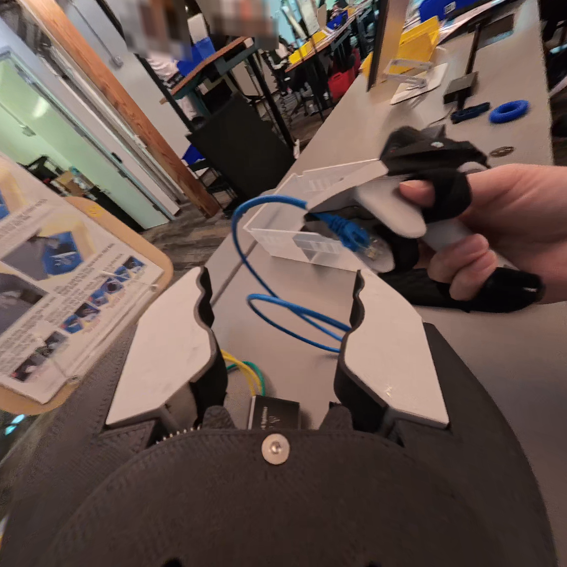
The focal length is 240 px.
Identify the one closer to the camera: the blue plug near 353,234 or the spot at pixel 161,449.
(A) the blue plug near 353,234
(B) the spot at pixel 161,449
B

Estimate the camera's range to the grey desk near 478,362.
(A) 96 cm
(B) 27 cm
(C) 51 cm
B

Is the spot at pixel 296,171 further back in the scene than the spot at pixel 60,562?
(A) Yes
(B) No
A

For this image, determine the depth of the spot at pixel 282,290.
(A) 50 cm
(B) 28 cm
A

Looking at this photo, is the spot at pixel 37,130 or the spot at pixel 33,232 farther from where the picture was taken?
(A) the spot at pixel 33,232
(B) the spot at pixel 37,130
B

Say the depth of the spot at pixel 91,110.
(A) 178 cm
(B) 88 cm
(C) 43 cm
(D) 361 cm
D

